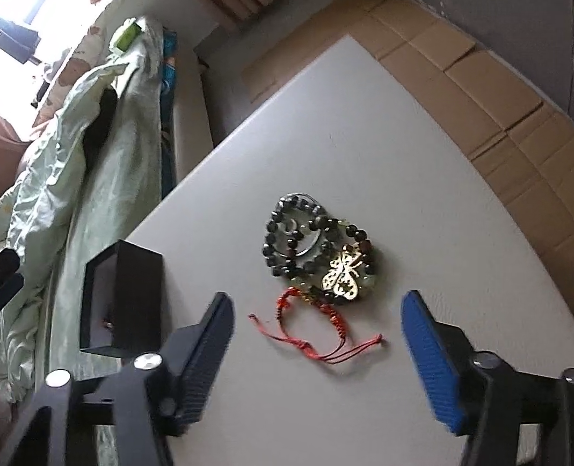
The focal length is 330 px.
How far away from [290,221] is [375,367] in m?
0.13

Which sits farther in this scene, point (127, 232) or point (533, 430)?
point (127, 232)

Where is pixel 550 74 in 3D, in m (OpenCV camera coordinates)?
(0.524, -0.314, 0.445)

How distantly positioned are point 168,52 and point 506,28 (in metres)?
1.20

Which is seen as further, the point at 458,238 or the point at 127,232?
the point at 127,232

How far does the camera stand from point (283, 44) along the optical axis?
118.6 centimetres

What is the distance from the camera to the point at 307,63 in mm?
1044

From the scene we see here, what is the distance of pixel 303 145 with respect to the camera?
27.7cm

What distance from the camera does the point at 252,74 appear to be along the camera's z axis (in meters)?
1.24

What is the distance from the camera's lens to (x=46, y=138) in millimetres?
1060

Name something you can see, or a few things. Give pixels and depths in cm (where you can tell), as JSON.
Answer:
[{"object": "white table", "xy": [422, 148], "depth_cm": 20.2}, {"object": "red cord bracelet", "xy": [320, 330]}]

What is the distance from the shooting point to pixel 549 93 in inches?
19.36

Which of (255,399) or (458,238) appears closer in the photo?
(458,238)

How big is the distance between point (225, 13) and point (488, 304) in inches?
65.03

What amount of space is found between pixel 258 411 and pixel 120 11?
178.3cm

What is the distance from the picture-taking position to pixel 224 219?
31.4 centimetres

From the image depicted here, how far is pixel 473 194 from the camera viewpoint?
0.17 metres

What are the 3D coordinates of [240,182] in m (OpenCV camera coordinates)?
(-0.046, -0.049, 0.316)
